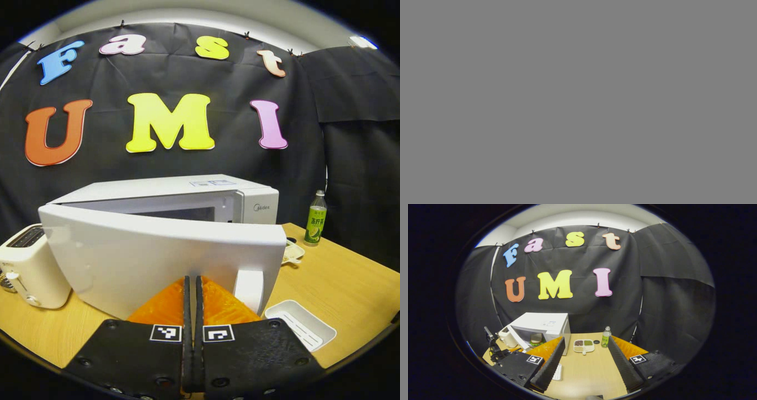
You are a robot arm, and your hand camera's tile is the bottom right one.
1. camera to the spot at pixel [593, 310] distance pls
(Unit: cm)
90.3 centimeters
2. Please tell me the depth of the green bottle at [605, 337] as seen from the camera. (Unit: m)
0.559 meters
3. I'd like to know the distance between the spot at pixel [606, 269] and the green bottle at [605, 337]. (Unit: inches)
27.4 inches
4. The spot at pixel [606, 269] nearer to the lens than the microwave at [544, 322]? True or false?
false
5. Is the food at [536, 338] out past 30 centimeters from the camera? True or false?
true
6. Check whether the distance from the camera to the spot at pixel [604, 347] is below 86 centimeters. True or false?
true
